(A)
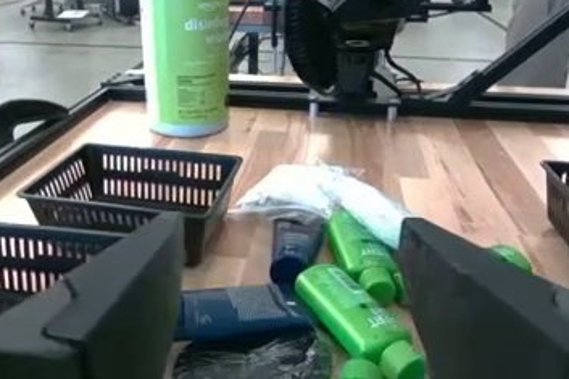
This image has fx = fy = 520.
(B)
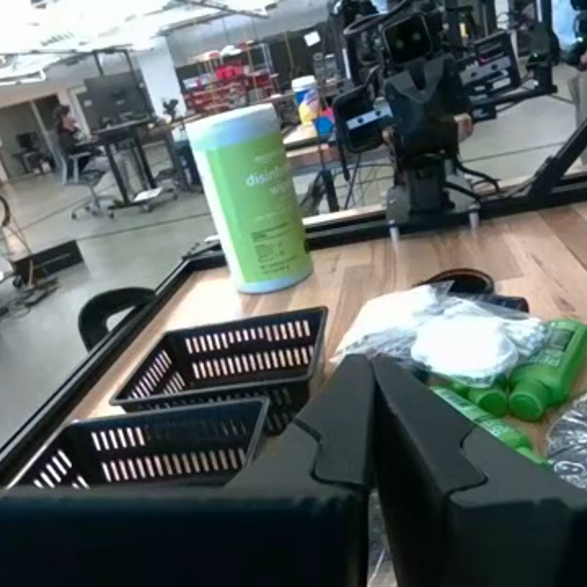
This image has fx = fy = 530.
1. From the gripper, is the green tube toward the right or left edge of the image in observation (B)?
right
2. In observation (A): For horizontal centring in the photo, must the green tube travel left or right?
left
